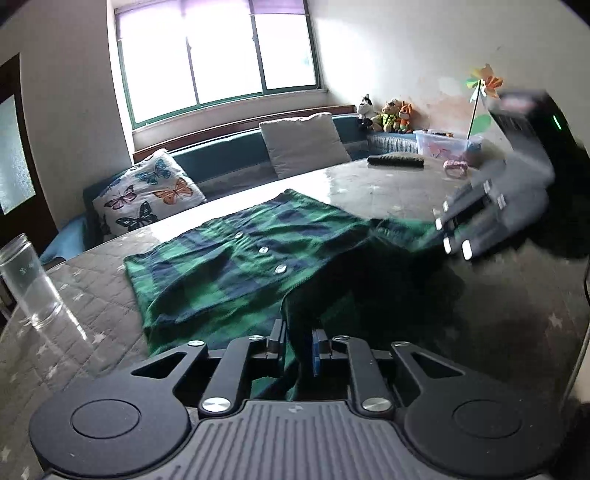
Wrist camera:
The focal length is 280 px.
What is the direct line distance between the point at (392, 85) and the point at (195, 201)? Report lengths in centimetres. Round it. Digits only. 186
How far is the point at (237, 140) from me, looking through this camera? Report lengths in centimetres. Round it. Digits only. 185
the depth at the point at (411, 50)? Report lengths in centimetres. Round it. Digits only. 155
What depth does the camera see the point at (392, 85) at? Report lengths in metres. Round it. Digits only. 1.92
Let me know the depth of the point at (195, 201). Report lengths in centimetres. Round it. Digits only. 160
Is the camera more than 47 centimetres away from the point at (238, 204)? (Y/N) Y
